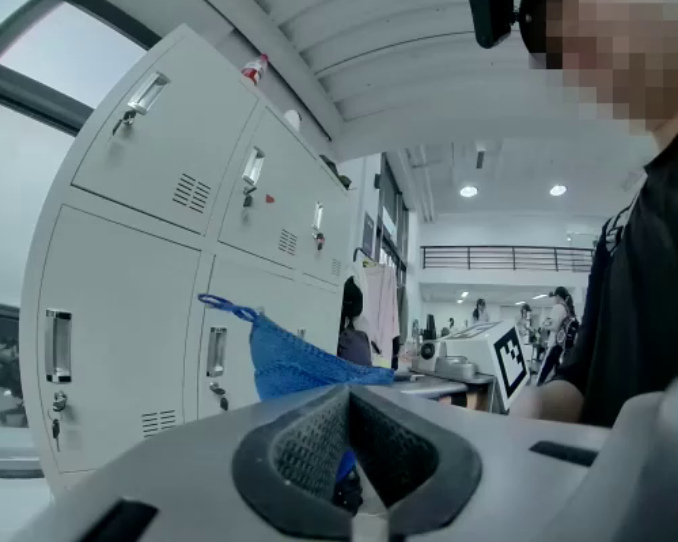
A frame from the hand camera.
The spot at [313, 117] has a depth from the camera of 147 centimetres.
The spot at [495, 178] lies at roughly 410 centimetres from the camera.
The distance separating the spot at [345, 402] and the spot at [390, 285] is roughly 151 centimetres.
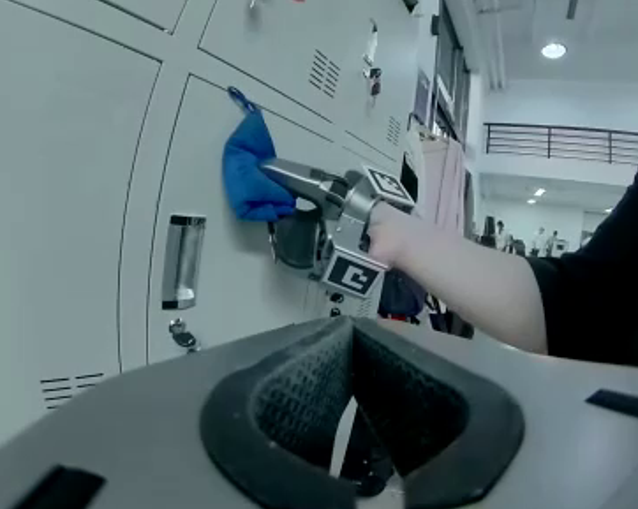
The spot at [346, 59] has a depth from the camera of 40 centimetres.
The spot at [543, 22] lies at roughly 236 centimetres from the camera.
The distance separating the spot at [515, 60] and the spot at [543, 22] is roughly 109 centimetres.
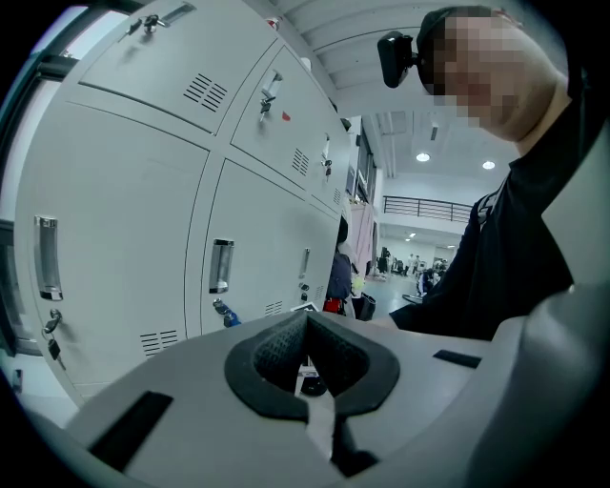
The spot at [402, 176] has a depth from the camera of 452 centimetres.
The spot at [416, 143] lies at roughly 334 centimetres from the camera.
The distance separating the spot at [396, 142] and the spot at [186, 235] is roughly 571 centimetres.
